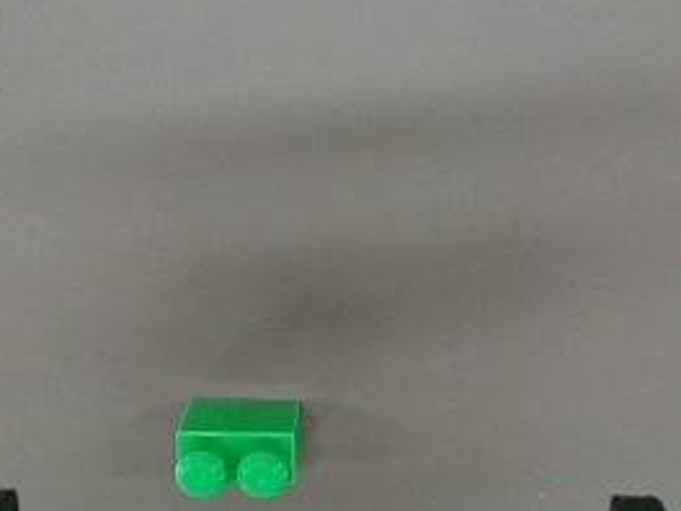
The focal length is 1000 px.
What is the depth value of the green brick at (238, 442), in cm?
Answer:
Roughly 55.1 cm.
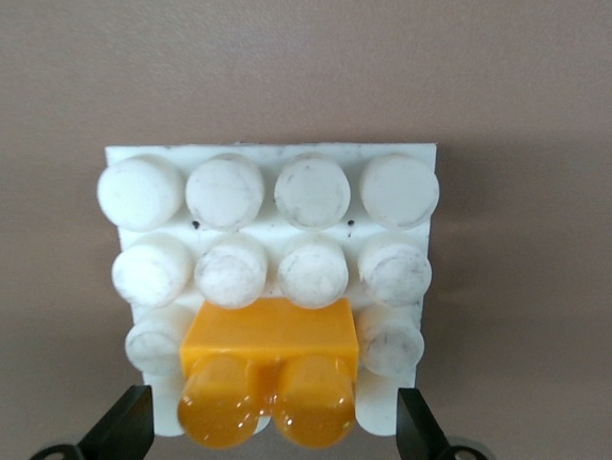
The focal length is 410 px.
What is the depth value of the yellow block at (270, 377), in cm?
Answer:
Roughly 13.9 cm.
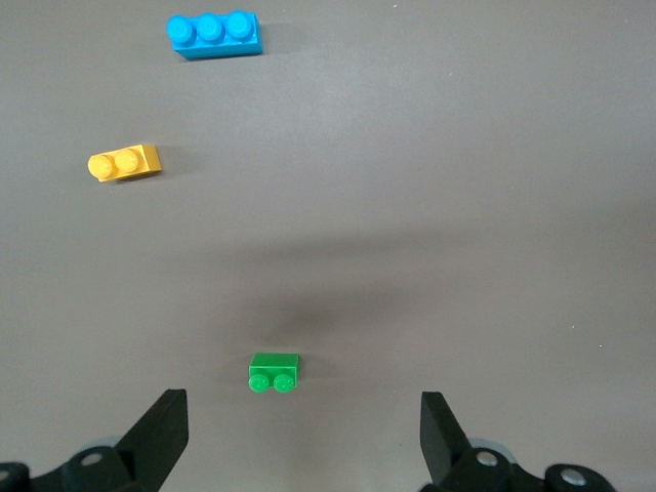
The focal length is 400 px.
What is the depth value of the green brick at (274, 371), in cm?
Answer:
Roughly 53.3 cm.
